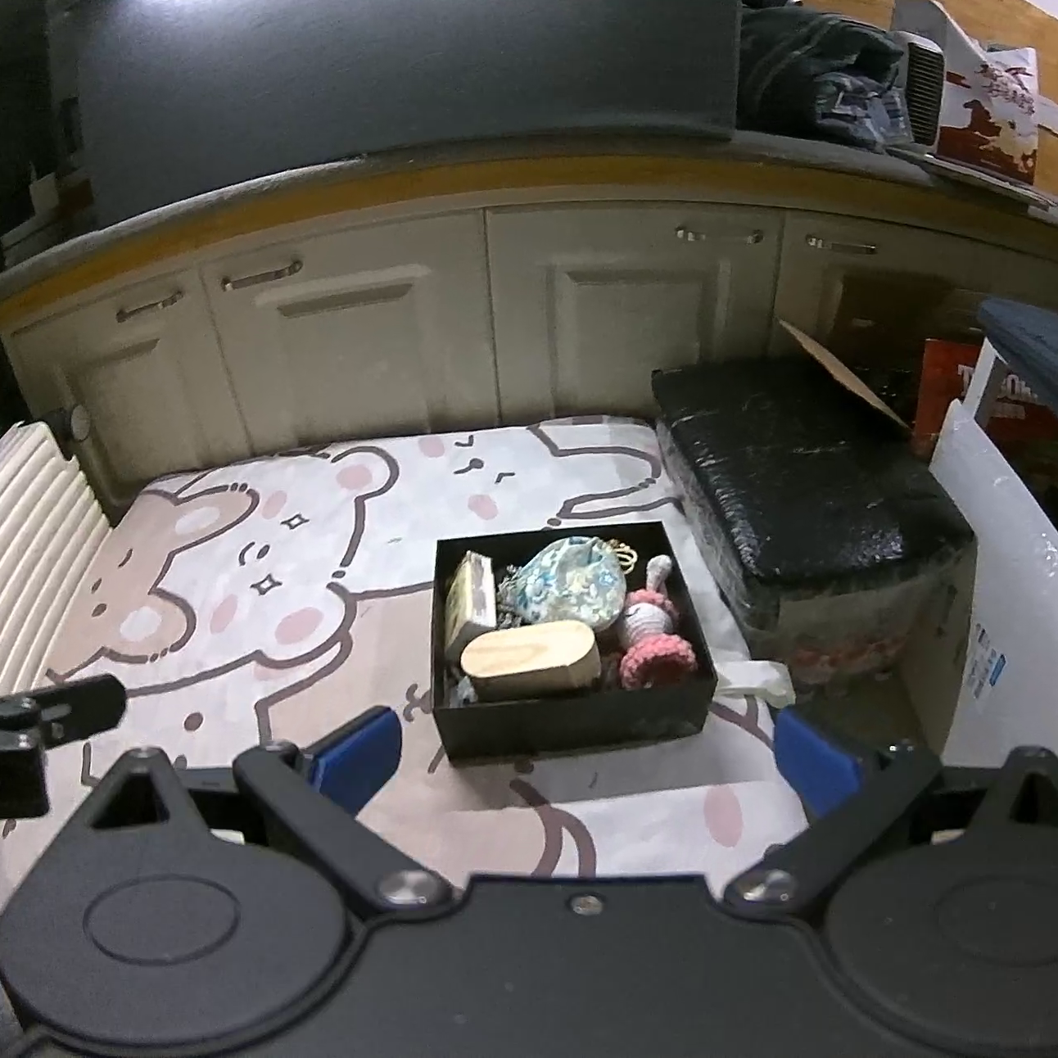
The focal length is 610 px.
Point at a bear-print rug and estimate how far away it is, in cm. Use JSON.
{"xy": [253, 600], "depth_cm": 55.3}
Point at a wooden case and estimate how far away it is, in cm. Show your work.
Pixel: (531, 662)
Edges: (464, 672), (598, 651)
Apparent size = √((598 - 464)² + (672 - 651)²) = 136 px
Physical size ≈ 9.3 cm
Depth = focal length · physical size / apparent size = 610 · 9.3 / 136 = 41.7 cm
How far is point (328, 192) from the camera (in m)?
0.51
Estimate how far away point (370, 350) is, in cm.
68.6
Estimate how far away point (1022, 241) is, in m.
0.63
